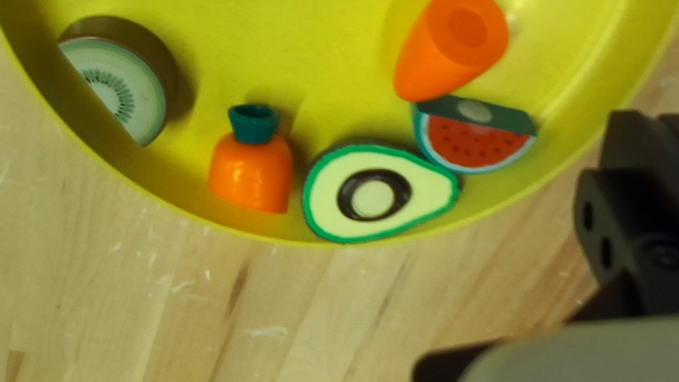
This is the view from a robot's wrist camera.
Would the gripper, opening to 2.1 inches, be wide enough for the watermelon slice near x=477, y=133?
Yes

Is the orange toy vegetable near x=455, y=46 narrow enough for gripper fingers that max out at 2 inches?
Yes

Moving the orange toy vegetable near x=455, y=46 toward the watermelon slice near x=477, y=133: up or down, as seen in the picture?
Down

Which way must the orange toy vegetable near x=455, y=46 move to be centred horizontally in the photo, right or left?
Left

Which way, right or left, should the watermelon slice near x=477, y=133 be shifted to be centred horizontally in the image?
Left

